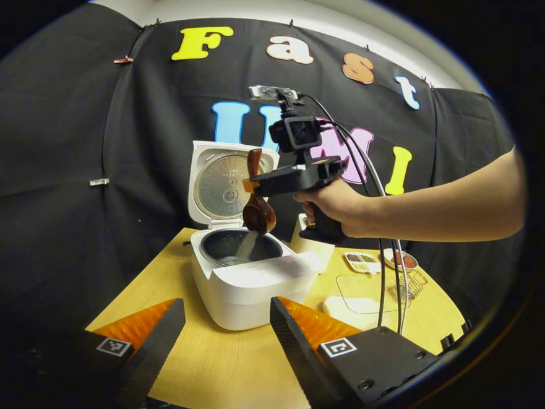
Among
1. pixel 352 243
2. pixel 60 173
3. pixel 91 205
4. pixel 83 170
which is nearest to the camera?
pixel 60 173

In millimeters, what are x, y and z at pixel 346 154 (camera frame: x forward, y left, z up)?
(854, -356, 260)

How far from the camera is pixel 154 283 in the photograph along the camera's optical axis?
431mm

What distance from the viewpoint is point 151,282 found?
0.43 metres

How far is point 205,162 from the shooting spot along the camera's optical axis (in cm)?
42.7

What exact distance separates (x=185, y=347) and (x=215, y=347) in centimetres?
6.0

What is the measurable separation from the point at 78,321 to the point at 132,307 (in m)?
0.65

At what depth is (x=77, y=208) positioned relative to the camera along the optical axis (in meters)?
0.50

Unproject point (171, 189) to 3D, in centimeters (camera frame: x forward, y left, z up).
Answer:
(76.6, 42.8, 8.0)

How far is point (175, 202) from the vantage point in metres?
0.80

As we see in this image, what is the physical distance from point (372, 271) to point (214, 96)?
1.03 m

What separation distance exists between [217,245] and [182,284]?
0.16 metres

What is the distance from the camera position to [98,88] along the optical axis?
44.9 cm

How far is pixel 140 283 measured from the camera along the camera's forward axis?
0.41 metres

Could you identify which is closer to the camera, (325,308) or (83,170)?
(325,308)

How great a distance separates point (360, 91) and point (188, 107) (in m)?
0.85

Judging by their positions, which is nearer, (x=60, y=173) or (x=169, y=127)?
(x=60, y=173)

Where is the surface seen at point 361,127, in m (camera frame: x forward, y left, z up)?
(0.833, -0.457, 0.415)

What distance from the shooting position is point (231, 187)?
19.95 inches

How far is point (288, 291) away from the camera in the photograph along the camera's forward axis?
13.85 inches

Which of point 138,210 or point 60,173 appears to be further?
point 138,210

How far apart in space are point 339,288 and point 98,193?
41.93 inches

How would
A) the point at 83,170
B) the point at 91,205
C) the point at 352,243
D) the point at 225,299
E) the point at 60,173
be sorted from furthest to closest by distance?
1. the point at 352,243
2. the point at 91,205
3. the point at 83,170
4. the point at 60,173
5. the point at 225,299
